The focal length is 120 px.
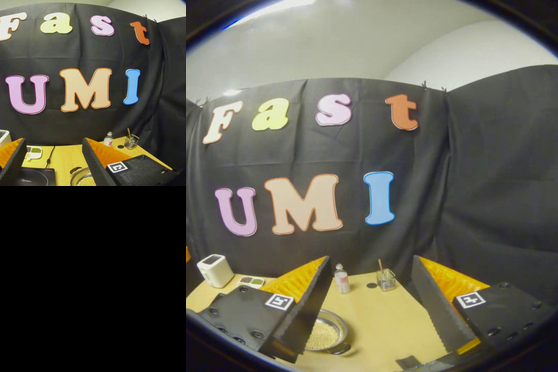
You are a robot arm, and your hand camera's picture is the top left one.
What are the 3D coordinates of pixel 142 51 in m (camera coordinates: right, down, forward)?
(0.477, -0.400, 0.889)

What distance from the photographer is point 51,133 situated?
698mm

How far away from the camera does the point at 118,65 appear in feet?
2.632

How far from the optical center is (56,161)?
54.8 cm

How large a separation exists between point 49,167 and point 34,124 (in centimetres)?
35.1

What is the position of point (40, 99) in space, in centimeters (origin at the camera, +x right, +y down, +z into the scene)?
(-32.5, 4.7, 64.6)

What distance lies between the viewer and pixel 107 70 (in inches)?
30.30

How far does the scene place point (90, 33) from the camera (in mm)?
705

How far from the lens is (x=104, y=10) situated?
738mm

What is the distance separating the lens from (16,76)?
0.580 meters

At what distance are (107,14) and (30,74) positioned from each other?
841 mm

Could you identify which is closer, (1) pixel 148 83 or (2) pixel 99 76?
(2) pixel 99 76

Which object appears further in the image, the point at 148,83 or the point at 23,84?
the point at 148,83

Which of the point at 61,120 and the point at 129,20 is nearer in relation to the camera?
the point at 61,120

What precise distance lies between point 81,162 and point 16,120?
1.756 feet

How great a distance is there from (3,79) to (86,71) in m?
0.561

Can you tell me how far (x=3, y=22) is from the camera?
486mm

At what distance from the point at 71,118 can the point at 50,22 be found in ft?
2.546

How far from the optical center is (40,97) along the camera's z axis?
2.116 ft

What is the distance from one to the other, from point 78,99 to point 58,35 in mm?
506

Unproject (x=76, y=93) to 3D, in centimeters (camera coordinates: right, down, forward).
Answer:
(-10.5, 0.5, 70.9)
